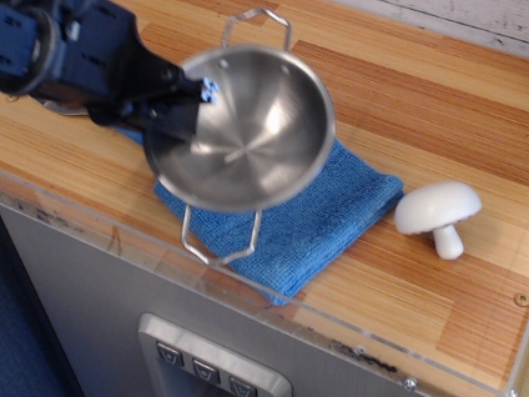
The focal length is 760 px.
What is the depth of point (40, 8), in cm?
32.9
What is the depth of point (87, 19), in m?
0.338
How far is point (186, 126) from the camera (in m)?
0.379
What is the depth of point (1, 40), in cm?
30.7
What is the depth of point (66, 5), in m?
0.329
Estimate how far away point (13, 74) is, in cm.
31.2
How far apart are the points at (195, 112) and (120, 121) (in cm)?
3.8
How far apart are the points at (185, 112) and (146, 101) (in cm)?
3.1
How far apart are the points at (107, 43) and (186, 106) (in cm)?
5.9
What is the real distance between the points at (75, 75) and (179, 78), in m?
0.045
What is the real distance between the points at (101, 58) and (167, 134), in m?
0.076
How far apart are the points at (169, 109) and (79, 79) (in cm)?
4.9
